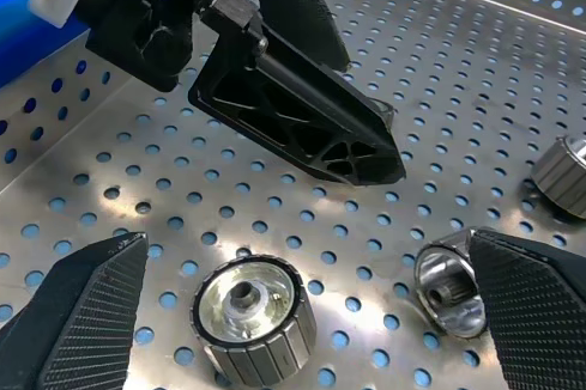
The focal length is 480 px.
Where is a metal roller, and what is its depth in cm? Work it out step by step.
Position in the image: (253, 321)
Endpoints: (226, 263), (286, 378)
Size in the image = sqrt((286 - 226)^2 + (378 - 263)^2) = 130 px
Physical size ≈ 4.3 cm
Depth = focal length * physical size / size in the image = 480 * 4.3 / 130 = 15.9 cm
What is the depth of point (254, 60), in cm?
12.8
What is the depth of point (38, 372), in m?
0.058
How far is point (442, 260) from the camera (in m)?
0.176
